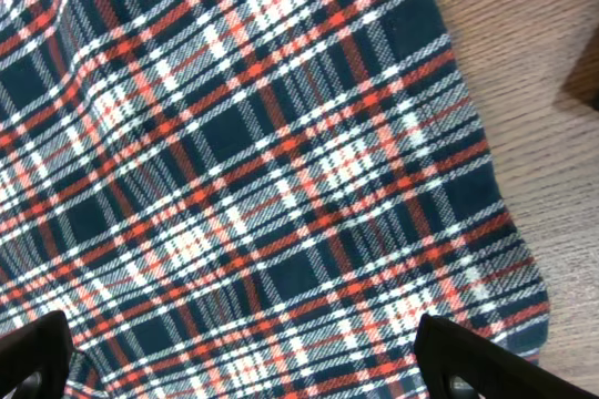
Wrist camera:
Query: Please report the up or down distance, in the wrist camera image, between the gripper's pointing line and the plaid cloth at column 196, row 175. Round it.
Result: up 0.01 m
Query: How far is the plaid cloth in front of your fingers, counting only the gripper's forward direction? Round it.
Result: ~0.09 m
Query: Operator check: the plaid cloth left or right of TCP?
Result: left
